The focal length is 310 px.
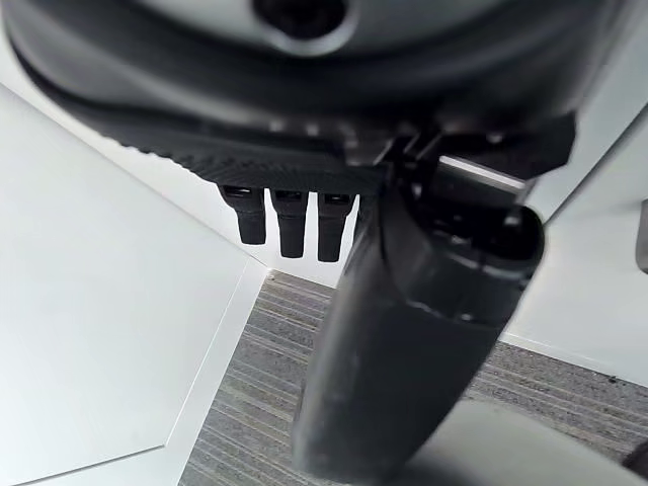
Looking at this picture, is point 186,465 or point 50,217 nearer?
point 50,217

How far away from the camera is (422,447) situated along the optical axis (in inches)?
3.07

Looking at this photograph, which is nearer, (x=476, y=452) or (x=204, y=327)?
(x=476, y=452)

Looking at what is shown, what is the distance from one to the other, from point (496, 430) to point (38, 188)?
447mm

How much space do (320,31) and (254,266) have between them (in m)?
0.711

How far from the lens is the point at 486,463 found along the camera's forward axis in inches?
3.27

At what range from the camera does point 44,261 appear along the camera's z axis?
1.122ft

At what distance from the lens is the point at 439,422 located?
0.069m

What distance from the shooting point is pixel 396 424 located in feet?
0.231

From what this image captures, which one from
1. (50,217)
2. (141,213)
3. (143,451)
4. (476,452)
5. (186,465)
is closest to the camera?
(476,452)

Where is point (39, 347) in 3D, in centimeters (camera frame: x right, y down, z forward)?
(-34.8, 10.8, 35.7)

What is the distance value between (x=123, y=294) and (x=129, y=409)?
203 millimetres

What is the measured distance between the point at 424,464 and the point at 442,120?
3.42 inches

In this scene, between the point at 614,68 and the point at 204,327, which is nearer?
the point at 614,68

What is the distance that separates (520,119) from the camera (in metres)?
0.049

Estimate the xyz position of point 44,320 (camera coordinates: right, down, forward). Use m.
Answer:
(-0.340, 0.076, 0.355)

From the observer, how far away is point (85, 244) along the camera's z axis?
378mm

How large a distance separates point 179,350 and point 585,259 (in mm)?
608

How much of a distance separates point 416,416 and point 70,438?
0.558 metres

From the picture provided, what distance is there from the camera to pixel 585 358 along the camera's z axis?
1.734 ft

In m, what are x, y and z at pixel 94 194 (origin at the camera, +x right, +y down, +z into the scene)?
(-0.296, -0.073, 0.376)

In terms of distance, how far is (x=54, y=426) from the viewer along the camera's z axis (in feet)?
1.287

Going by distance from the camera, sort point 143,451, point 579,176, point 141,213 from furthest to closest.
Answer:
point 143,451 → point 141,213 → point 579,176
